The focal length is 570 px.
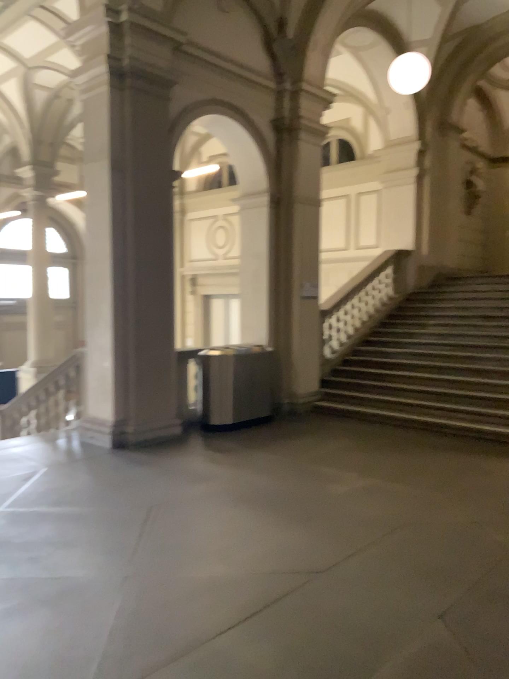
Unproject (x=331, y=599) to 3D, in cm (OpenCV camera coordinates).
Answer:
(42, 143, 304)

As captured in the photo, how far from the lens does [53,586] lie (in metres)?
3.16

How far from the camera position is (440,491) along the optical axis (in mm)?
4723

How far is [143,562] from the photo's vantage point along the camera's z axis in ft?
11.3

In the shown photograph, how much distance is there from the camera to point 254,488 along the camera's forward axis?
15.8ft

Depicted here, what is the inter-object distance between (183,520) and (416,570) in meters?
1.65

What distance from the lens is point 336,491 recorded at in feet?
15.5

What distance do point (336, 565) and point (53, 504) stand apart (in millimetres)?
2277

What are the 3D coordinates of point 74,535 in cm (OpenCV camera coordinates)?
(-121, 137, 383)

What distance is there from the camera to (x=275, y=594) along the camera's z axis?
3088 millimetres

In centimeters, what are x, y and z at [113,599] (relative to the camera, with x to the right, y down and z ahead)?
(-74, 142, 302)

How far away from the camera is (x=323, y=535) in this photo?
3850mm

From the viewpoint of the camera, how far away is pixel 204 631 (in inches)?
108

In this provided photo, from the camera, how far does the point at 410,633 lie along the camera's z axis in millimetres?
2727
